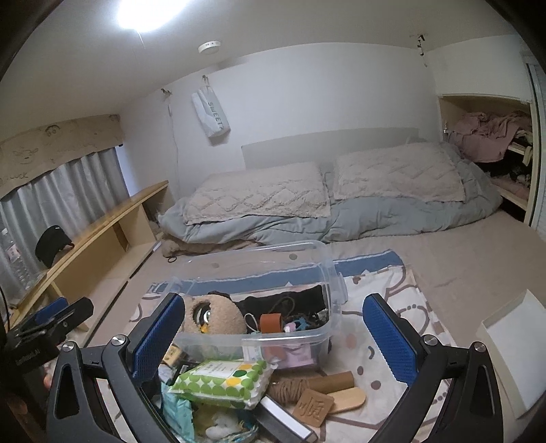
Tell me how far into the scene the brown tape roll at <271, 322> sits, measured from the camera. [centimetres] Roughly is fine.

Roughly 41 cm

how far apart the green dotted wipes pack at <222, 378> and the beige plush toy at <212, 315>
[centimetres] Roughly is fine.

Roughly 16 cm

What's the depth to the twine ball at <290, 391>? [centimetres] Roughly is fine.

Roughly 32 cm

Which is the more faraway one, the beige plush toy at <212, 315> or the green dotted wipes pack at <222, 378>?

The beige plush toy

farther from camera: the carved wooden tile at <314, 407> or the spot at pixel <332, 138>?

The spot at pixel <332, 138>

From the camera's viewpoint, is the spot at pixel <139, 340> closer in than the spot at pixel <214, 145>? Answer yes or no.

Yes

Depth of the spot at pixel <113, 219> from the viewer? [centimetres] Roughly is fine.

Roughly 77 cm

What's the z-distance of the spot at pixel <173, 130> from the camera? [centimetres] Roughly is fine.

Roughly 111 cm

